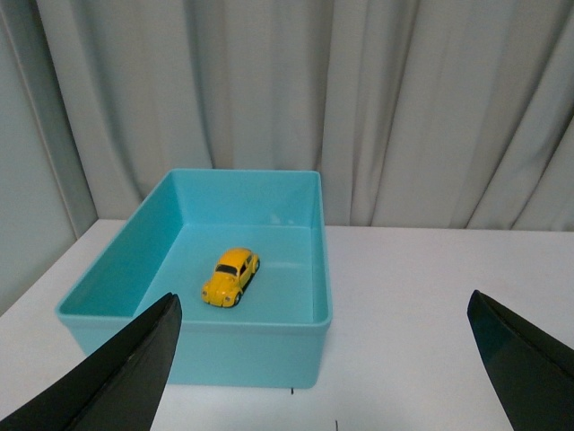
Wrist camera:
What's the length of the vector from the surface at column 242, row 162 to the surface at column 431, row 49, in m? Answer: 0.290 m
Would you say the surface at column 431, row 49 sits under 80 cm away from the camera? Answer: yes
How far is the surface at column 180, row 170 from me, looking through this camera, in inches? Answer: 21.3 in
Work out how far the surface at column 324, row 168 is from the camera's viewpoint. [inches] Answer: 20.9 in
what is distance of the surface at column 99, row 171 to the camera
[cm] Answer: 55.4 cm
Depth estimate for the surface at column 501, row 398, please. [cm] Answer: 8.7 cm
